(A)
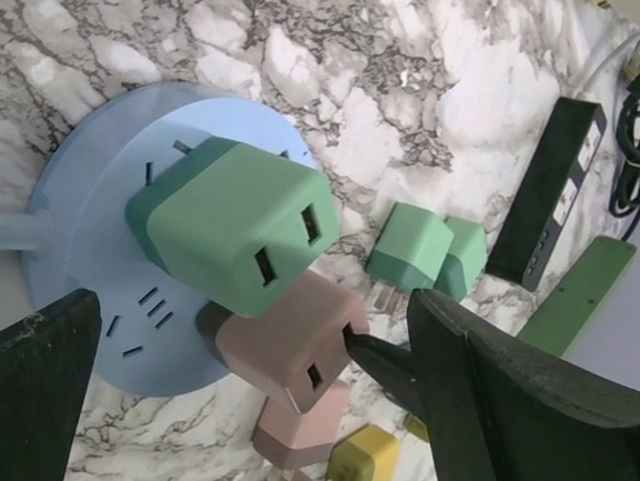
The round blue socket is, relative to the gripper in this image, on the left.
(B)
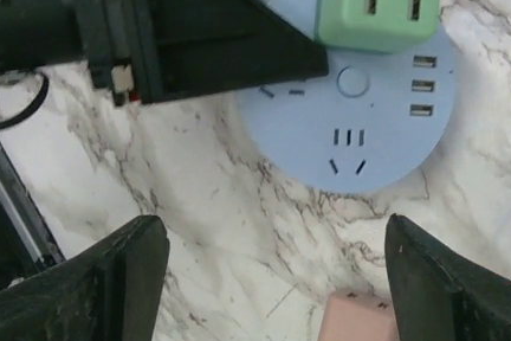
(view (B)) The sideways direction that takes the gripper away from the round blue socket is left.
